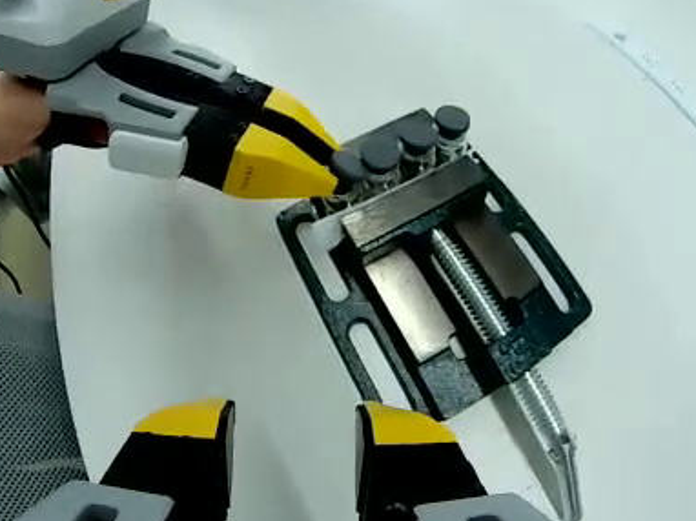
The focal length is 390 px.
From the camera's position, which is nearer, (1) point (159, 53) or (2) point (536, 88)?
(1) point (159, 53)

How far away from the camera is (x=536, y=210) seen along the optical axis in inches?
9.06

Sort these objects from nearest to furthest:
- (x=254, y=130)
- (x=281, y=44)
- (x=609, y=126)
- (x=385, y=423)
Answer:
(x=385, y=423) < (x=254, y=130) < (x=609, y=126) < (x=281, y=44)

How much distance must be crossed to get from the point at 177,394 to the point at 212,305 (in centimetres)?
5.9

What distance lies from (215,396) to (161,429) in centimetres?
12.8

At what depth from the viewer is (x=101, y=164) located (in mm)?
285

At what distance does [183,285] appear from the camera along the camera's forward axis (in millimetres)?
231

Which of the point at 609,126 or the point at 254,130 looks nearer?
the point at 254,130

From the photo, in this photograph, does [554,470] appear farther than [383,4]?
No

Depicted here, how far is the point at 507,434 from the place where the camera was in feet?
0.591

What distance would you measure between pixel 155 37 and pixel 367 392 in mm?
215

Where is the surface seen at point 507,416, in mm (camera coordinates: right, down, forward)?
(88, 84, 184)

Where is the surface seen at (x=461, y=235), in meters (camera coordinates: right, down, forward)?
(0.060, -0.012, 0.196)

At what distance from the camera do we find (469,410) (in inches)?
7.40

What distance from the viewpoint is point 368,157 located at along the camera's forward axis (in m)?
0.178

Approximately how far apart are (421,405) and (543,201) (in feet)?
0.493

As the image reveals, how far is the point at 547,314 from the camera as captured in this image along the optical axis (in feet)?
0.604

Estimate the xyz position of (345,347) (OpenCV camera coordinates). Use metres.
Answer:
(-0.001, 0.046, 0.203)

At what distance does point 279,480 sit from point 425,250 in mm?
142

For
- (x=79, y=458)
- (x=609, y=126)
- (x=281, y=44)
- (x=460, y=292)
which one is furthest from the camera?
(x=281, y=44)

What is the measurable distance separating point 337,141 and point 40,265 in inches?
57.05

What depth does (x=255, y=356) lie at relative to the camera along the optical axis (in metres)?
0.210

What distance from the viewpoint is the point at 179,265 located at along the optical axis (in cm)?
23.7
